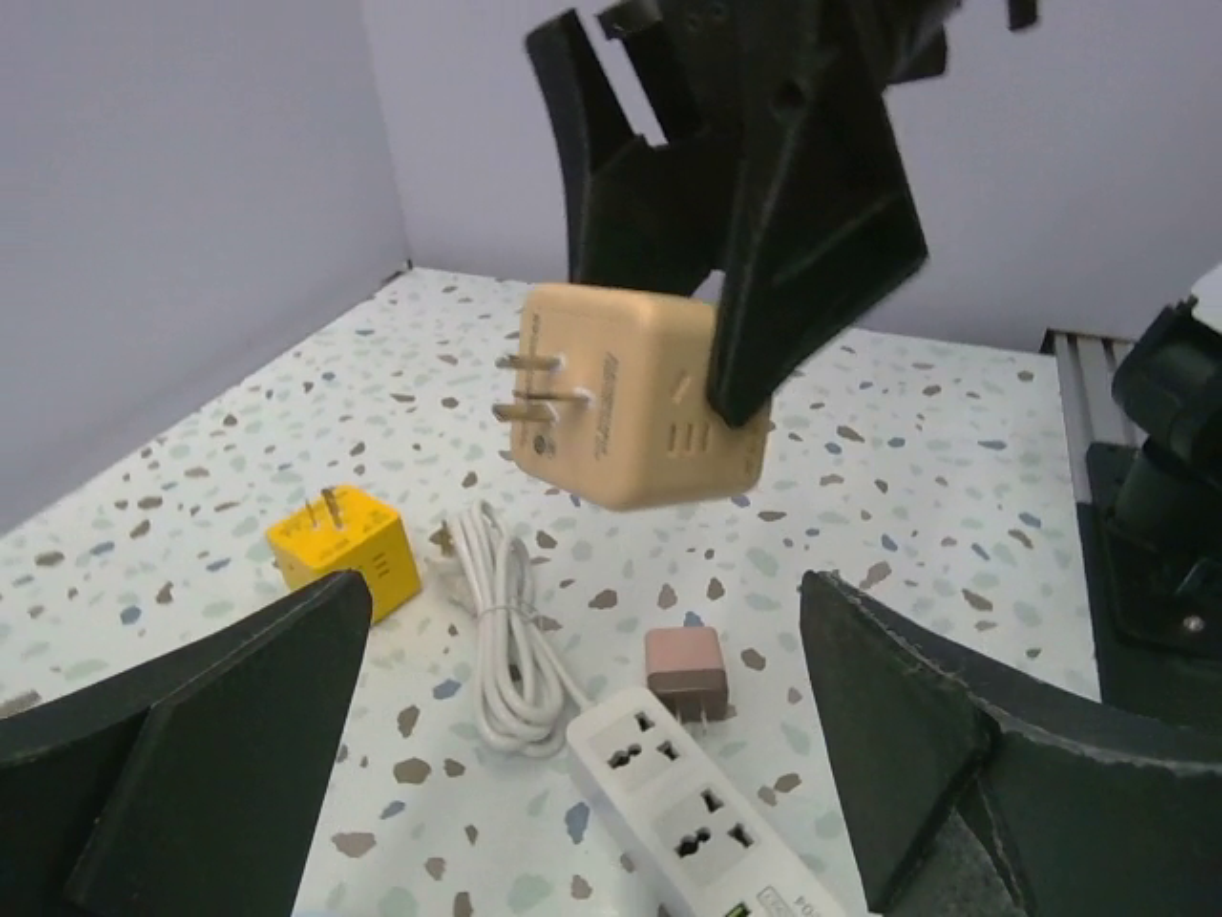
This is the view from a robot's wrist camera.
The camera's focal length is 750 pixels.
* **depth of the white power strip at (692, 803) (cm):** 32
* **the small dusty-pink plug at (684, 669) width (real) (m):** 0.04
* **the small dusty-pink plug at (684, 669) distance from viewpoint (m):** 0.38
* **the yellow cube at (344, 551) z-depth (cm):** 41
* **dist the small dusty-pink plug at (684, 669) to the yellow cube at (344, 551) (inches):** 8
